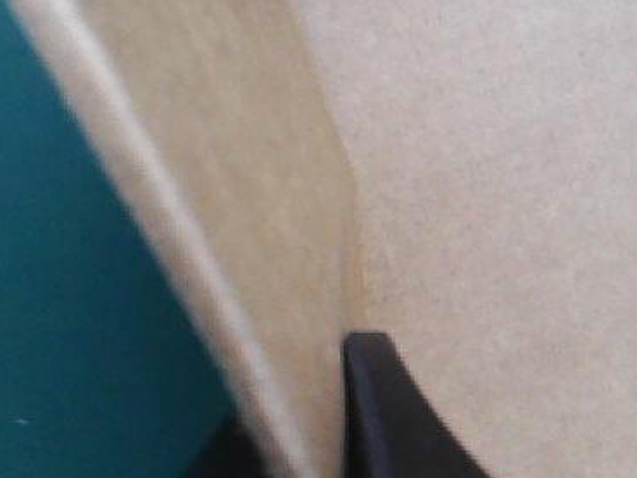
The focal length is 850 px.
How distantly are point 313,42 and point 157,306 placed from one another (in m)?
0.06

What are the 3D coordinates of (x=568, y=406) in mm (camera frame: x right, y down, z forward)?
(54, 36, 189)

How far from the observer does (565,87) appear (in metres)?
0.17

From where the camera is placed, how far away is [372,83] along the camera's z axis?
0.558 ft

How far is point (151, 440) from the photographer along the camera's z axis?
0.19 m

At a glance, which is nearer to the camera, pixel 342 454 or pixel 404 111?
pixel 342 454

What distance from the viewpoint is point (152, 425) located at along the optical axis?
0.19 metres

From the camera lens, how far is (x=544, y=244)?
17.9cm

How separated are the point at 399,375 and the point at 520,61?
0.286 ft

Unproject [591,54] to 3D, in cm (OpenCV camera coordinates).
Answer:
(5.3, -3.6, 16.6)

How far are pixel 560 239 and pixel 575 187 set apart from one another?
0.01m

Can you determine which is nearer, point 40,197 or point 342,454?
point 342,454

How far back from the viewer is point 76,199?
17.5 centimetres

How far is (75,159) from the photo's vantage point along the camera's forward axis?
0.567ft

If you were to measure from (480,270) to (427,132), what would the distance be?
0.104 ft

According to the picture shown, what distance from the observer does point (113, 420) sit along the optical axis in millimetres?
188

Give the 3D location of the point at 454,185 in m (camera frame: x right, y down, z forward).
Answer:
(0.028, -0.011, 0.176)

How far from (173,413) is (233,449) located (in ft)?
0.34

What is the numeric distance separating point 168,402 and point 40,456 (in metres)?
0.03

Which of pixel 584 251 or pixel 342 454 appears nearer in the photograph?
pixel 342 454

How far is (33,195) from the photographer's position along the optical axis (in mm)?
175
